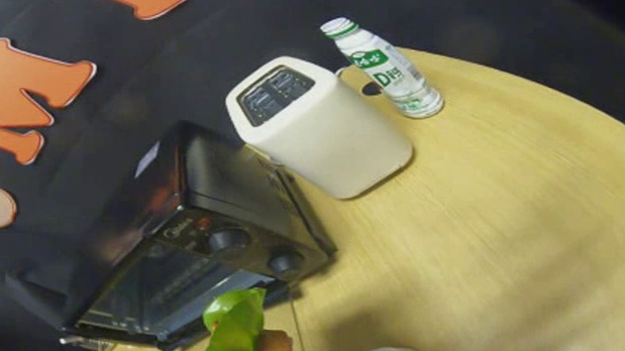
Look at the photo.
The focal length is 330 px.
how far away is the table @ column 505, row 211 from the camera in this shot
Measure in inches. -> 10.6
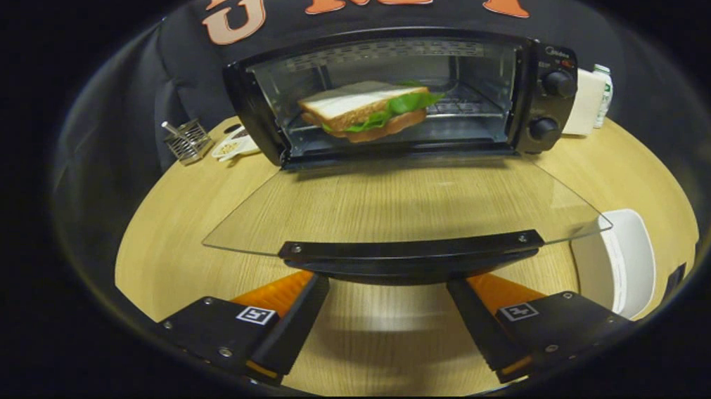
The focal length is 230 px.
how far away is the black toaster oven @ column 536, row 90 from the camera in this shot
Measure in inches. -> 5.5
